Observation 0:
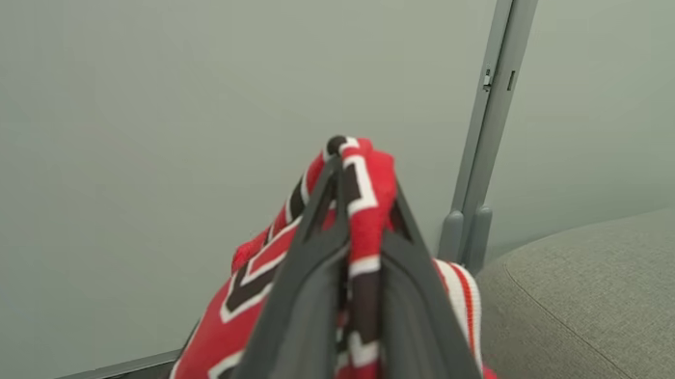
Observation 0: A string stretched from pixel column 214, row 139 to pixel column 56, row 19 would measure twenty-one centimetres.
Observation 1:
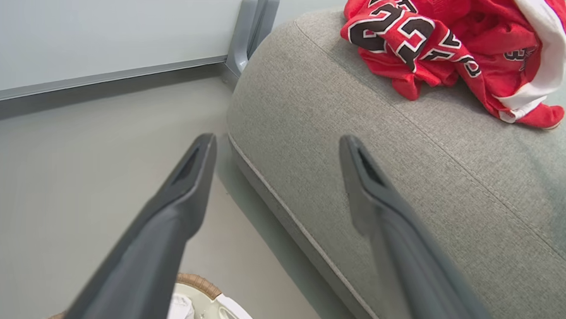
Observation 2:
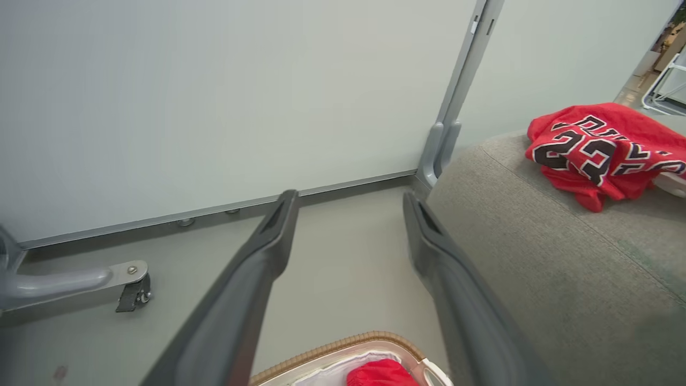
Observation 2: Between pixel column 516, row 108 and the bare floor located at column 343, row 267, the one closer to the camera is the bare floor located at column 343, row 267.
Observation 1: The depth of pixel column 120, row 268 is six centimetres.
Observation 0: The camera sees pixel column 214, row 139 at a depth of fifty-eight centimetres.
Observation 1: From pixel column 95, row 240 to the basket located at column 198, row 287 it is twenty-two centimetres.
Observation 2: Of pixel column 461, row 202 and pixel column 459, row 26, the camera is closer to pixel column 461, row 202.
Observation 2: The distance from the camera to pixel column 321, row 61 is forty-nine centimetres.
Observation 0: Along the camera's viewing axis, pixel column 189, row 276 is sixty-six centimetres out.
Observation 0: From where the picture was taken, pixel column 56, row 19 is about forty-five centimetres away.
